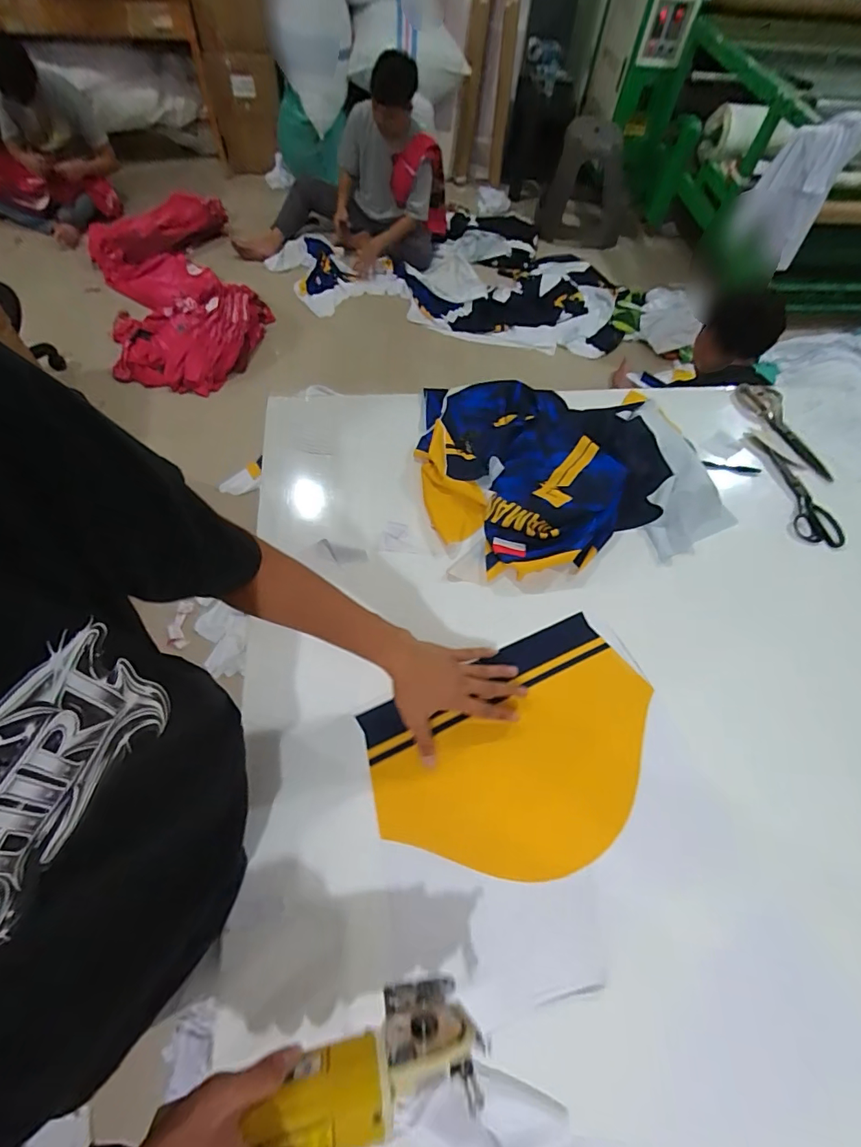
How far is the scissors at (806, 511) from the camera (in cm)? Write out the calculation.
Edges: (748, 434), (832, 549)
Actual size across the view ≈ 24.7 cm
Apparent size = √((832 - 748)² + (549 - 434)²) = 142 px
Focal length ≈ 480 px
Distance from the camera = focal length · actual size / apparent size = 480 · 24.7 / 142 = 83.5 cm
